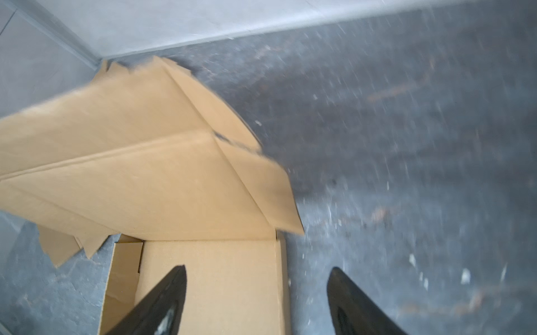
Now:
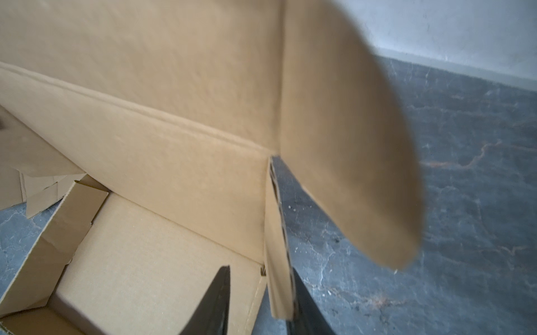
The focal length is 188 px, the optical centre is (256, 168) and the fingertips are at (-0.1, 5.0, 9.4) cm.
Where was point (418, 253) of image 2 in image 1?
[401, 165]
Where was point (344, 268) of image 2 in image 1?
[346, 199]
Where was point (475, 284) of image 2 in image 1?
[453, 172]
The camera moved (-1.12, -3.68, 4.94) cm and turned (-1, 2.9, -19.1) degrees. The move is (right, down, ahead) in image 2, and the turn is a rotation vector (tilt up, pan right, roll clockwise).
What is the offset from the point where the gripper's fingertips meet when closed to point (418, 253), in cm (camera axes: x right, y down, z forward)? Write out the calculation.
Same point in image 1: (401, 165)
Lens distortion: small, but non-square pixels can throw off triangulation
Depth ≈ 21.8 cm
Right of the camera ≈ 18.8 cm
Down from the camera ≈ 9.3 cm
Offset = (right, down, depth) - fingertips = (18.8, 9.3, 21.8) - (-0.1, 5.0, 9.4) = (18.9, 4.3, 12.4) cm
Between the fingers? no
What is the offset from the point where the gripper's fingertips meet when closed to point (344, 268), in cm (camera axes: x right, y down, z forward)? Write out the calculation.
Same point in image 1: (346, 199)
Lens distortion: small, but non-square pixels can throw off triangulation
Depth ≈ 22.5 cm
Right of the camera ≈ 10.6 cm
Down from the camera ≈ 11.3 cm
Offset = (right, down, depth) - fingertips = (10.6, 11.3, 22.5) - (-0.1, 5.0, 9.4) = (10.7, 6.3, 13.1) cm
Between the fingers? no
